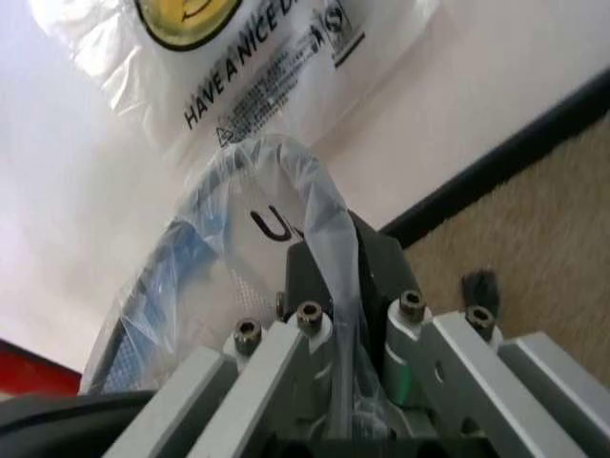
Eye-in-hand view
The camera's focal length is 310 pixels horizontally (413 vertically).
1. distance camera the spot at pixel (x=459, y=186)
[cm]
44.1 centimetres
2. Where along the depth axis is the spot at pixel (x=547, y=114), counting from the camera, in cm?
38.6 centimetres
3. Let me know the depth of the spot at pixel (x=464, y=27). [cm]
33.2 centimetres
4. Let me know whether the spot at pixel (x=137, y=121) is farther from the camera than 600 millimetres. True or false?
false
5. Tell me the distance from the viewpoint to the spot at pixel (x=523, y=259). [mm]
390 millimetres
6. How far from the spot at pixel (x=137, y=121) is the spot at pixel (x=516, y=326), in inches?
19.1 inches
